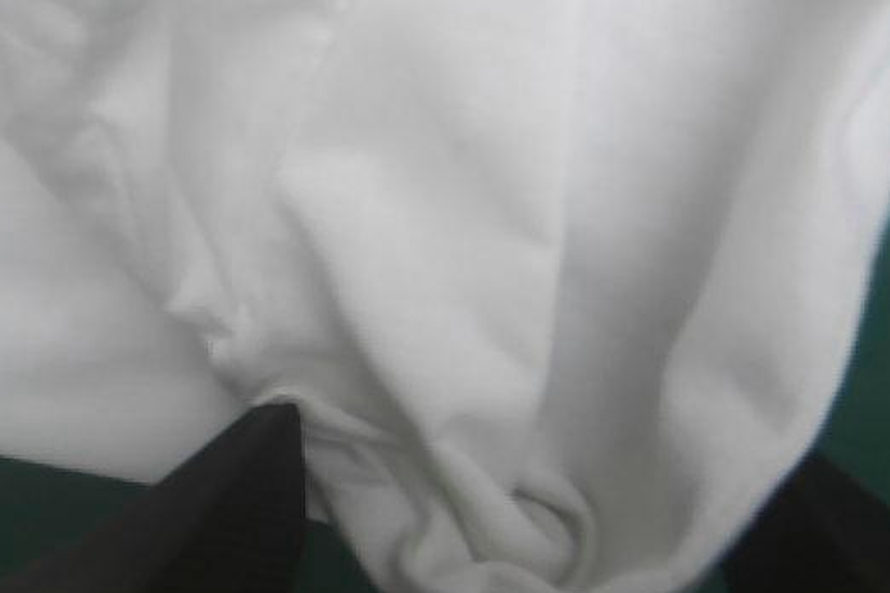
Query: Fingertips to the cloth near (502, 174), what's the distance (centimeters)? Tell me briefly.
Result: The distance separating the cloth near (502, 174) from the fingertips is 4.4 cm.
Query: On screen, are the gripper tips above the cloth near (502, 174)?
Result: No.
